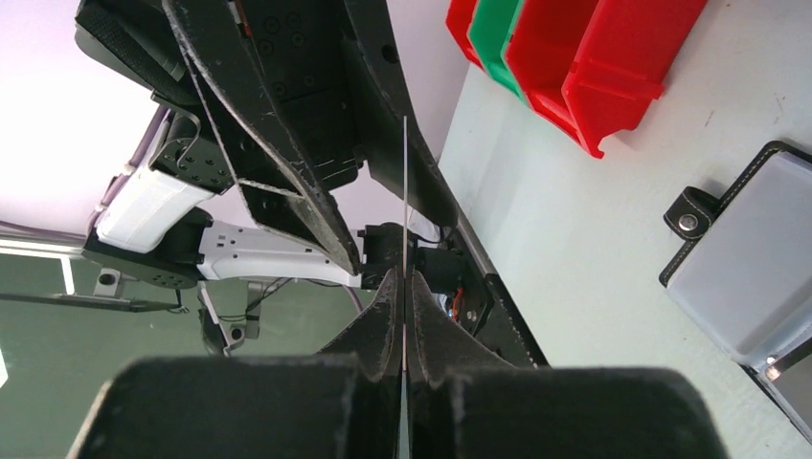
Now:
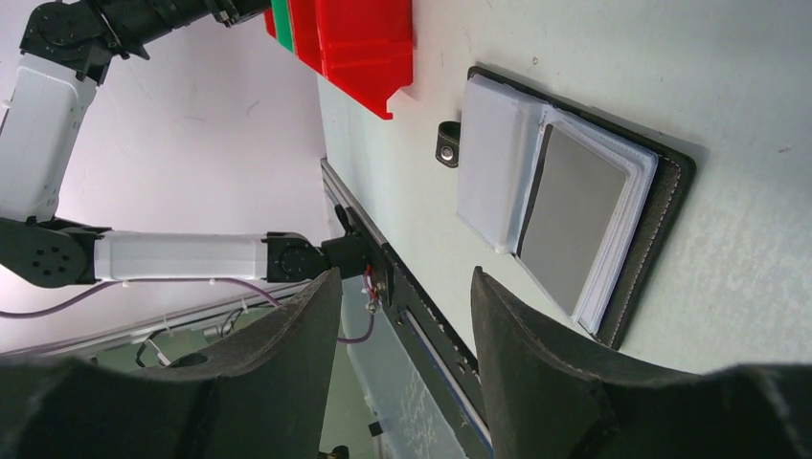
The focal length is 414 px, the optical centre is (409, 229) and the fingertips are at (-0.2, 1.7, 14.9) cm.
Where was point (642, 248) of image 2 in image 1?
out of view
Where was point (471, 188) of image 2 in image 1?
[713, 275]
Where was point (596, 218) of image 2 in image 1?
out of view
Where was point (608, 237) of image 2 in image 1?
out of view
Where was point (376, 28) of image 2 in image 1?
[642, 61]
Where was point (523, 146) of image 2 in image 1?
out of view
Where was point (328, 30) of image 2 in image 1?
[595, 43]
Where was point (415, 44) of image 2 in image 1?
[664, 91]
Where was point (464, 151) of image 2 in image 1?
[726, 231]
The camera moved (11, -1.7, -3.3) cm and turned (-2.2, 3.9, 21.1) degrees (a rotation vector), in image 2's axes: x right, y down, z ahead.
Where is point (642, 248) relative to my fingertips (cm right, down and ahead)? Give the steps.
Same point in image 1: out of view, so can't triangulate
Estimated depth ~ 16.9 cm
Right of the camera = (x - centre x) * depth / focal length = (642 - 409) * 16.9 / 414 = 9.5 cm
Down from the camera = (y - centre y) * depth / focal length = (248 - 229) * 16.9 / 414 = 0.8 cm
Offset = (right, down, depth) - fingertips = (9.5, 0.8, 16.9) - (-0.2, 1.7, 14.9) = (9.7, -0.9, 2.0) cm
Is that point where the fingertips would close? no
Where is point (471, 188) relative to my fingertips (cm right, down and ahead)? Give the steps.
Same point in image 1: (713, 275)
Lens distortion: small
Without the rotation = (713, 275) rotated by (2.2, -3.9, -21.1) degrees = (666, 155)
Parallax in x = 666 - 471 = 195 px
Pixels from centre = 666 - 409 = 257 px
Depth = (focal length * move right - pixels from centre * move ahead) / parallax = (414 * 11 - 257 * (-3.3)) / 195 = (4554 - (-848.1)) / 195 = 5402.1 / 195 = 27.7 cm
Right of the camera = (x - centre x) * depth / focal length = (471 - 409) * 27.7 / 414 = 4.1 cm
Down from the camera = (y - centre y) * depth / focal length = (188 - 229) * 27.7 / 414 = -2.7 cm
Offset = (right, down, depth) - fingertips = (4.1, -2.7, 27.7) - (-0.2, 1.7, 14.9) = (4.3, -4.4, 12.8) cm
Is that point where the fingertips would close? no
